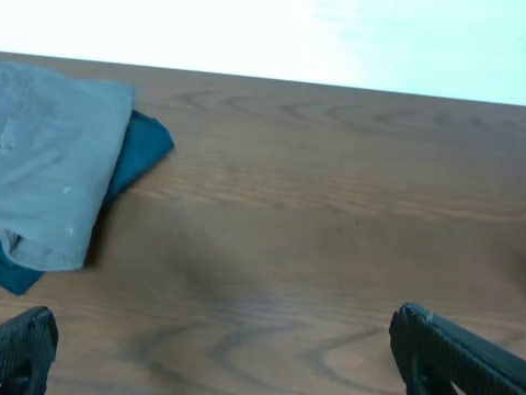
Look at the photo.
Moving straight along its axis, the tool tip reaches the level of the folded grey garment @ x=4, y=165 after 318 mm.
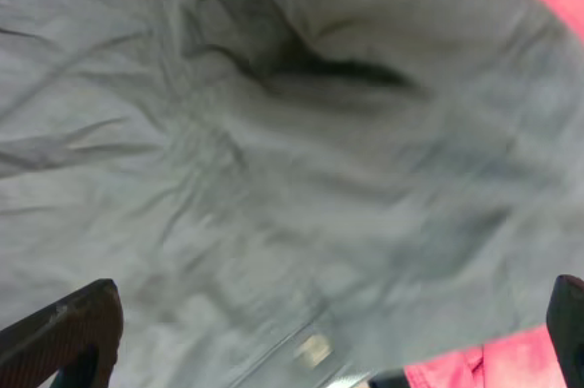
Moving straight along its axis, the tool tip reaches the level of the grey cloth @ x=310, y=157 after 206 mm.
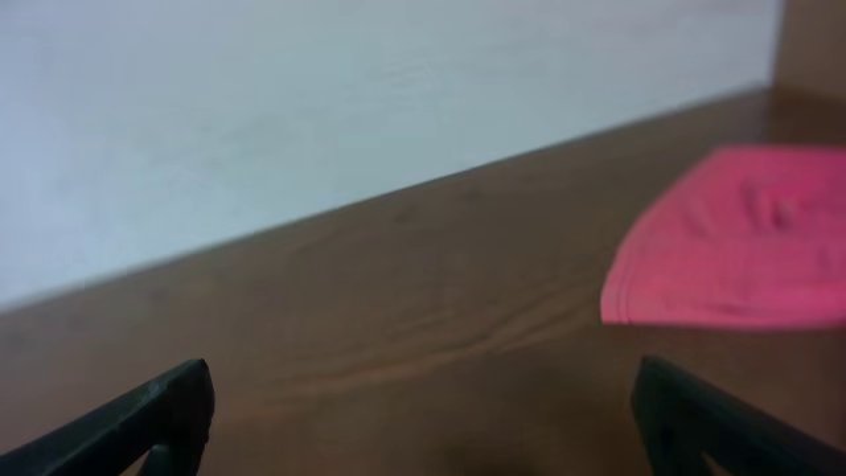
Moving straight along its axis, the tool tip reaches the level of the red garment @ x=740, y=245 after 235 mm.
